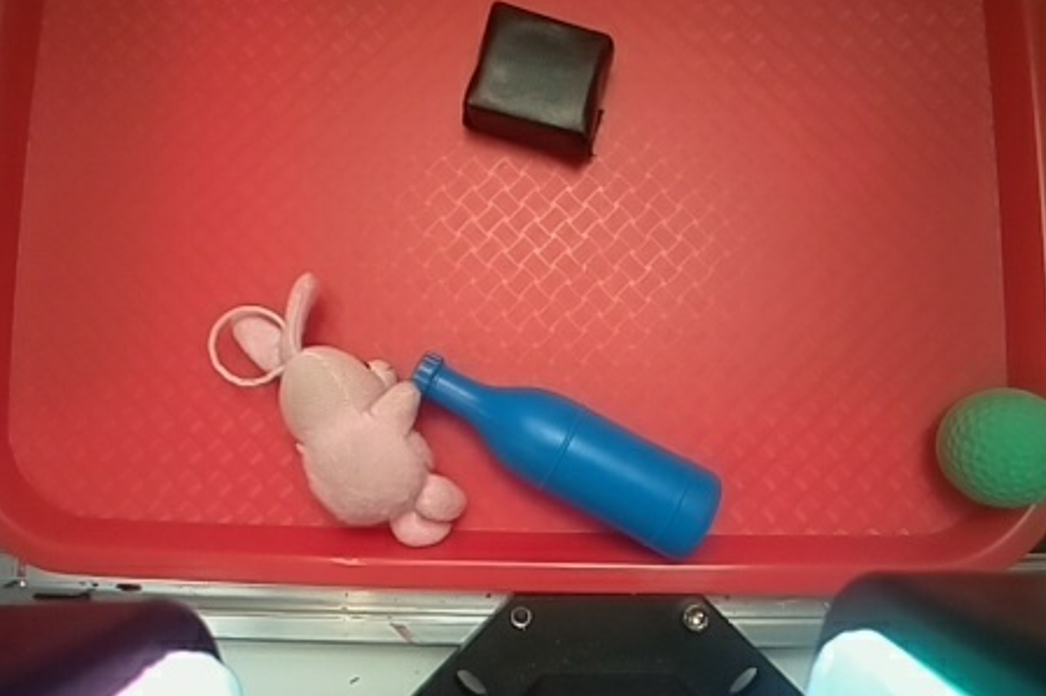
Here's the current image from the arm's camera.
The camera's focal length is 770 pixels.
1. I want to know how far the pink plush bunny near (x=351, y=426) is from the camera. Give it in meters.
0.270 m.
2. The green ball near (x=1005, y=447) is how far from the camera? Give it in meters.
0.255 m.
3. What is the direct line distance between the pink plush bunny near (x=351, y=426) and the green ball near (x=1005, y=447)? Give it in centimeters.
22.5 cm.
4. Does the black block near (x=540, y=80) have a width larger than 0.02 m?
Yes.
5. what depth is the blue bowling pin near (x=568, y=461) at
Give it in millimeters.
266 mm.
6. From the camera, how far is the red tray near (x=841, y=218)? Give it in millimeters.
291 mm.
